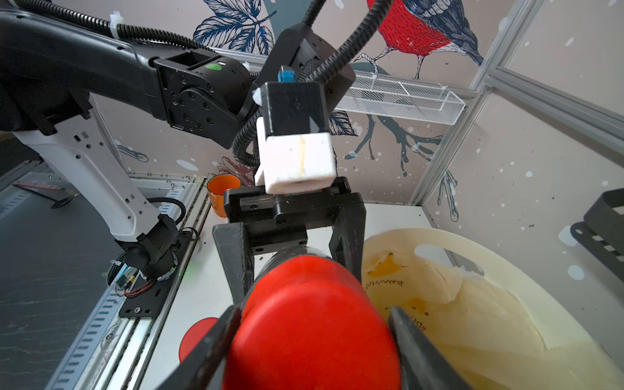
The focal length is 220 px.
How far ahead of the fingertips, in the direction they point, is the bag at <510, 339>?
0.105 meters

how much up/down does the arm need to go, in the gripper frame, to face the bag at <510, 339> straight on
0.183 meters down

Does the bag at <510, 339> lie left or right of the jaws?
right

